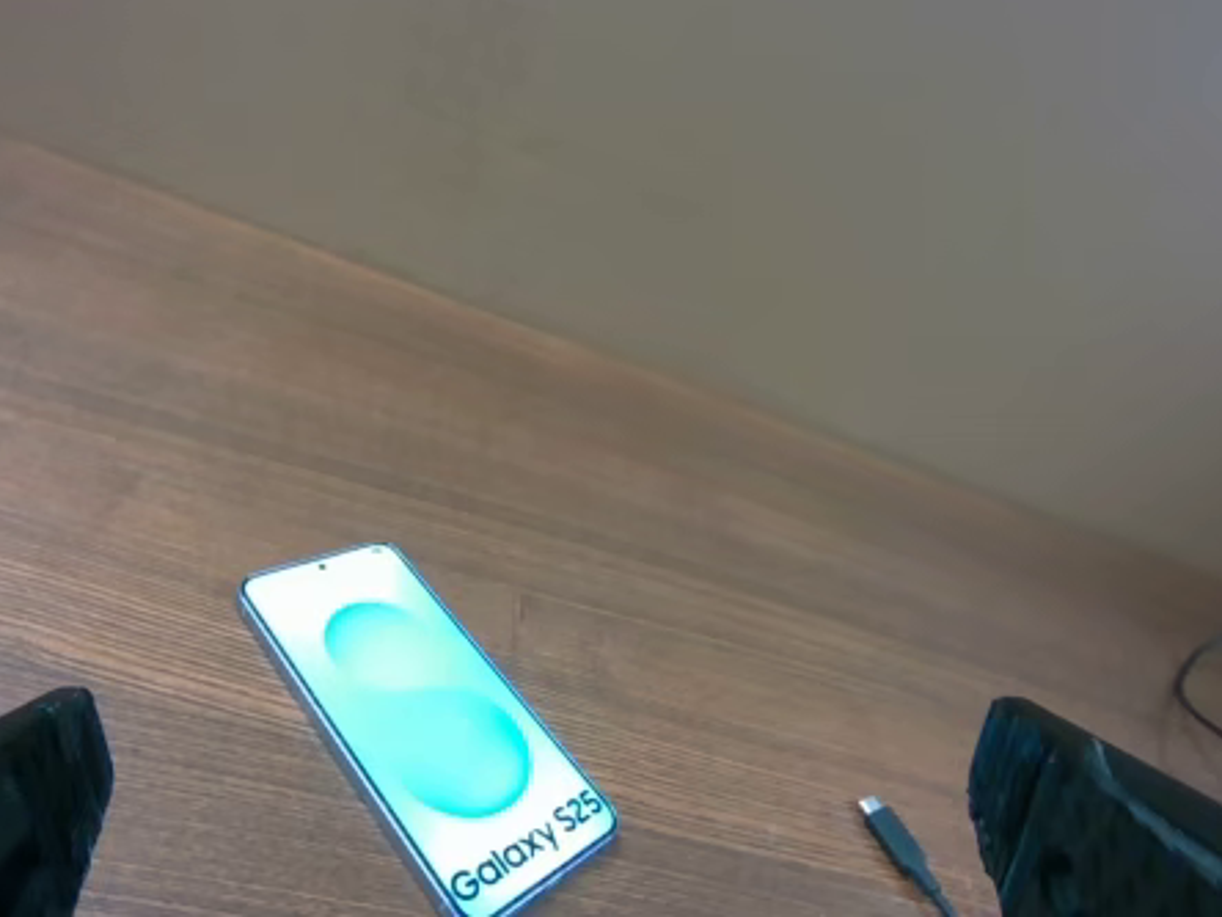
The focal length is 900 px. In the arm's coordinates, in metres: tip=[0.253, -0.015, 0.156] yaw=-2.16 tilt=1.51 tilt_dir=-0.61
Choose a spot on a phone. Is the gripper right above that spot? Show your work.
Phone: at (480, 791)
Going straight down, the gripper lands: below the picture
Error right in the picture ≈ 0.041 m
Error up in the picture ≈ 0.125 m
Picture right, in the arm's axes = (cos(yaw), sin(yaw)) = (cos(-2.16), sin(-2.16)) = (-0.556, -0.831)
Picture up, in the arm's axes = (-sin(yaw), cos(yaw)) = (0.831, -0.556)
Move = error right × picture right + error up × picture up = 0.041 × (-0.556, -0.831) + 0.125 × (0.831, -0.556) = (0.081, -0.104) m
Goal = tip + move = (0.253, -0.015) + (0.081, -0.104) = (0.334, -0.119) m
Distance to move = √(0.081² + (-0.104)²) = 0.132 m
Lined up (within 0.02 m)? 0.132 ≥ 0.02, so no
